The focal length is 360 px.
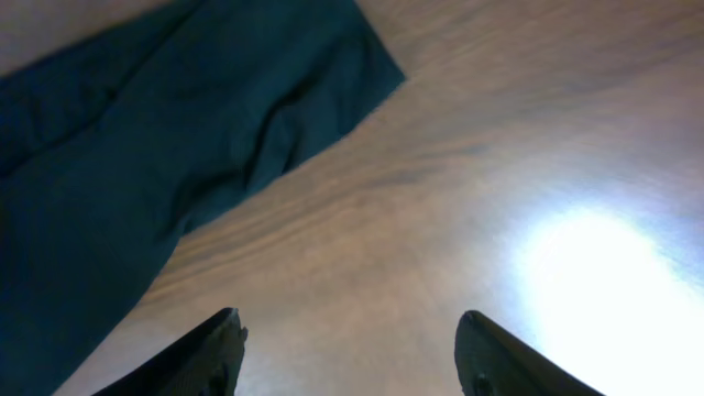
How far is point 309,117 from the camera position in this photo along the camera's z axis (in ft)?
0.886

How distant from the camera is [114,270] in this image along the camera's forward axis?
0.309 m

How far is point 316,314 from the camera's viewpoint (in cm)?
29.6

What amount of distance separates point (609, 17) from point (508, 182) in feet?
0.418

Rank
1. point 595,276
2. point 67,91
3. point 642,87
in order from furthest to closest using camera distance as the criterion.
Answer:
point 67,91
point 595,276
point 642,87

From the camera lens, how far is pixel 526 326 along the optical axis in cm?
27.8

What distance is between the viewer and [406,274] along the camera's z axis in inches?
11.11

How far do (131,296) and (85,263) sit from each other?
49 millimetres

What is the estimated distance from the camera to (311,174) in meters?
0.278

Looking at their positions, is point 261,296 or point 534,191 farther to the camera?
point 261,296

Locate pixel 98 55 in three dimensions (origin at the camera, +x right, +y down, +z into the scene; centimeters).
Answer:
(-19.9, -11.2, 28.1)

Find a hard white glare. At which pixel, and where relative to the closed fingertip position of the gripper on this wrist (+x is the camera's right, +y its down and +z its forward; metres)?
(594, 276), offset (0.185, 0.025, 0.172)

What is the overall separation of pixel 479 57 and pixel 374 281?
18.4 cm

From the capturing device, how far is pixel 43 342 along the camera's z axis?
1.065ft

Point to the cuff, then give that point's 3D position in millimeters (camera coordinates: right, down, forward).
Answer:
(331, 66), at (-13, -96, 263)

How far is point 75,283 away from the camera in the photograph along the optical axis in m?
0.313

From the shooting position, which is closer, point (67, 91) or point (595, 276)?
point (595, 276)

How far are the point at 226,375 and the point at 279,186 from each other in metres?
0.205

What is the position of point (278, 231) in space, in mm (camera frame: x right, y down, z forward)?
(-56, 28, 288)
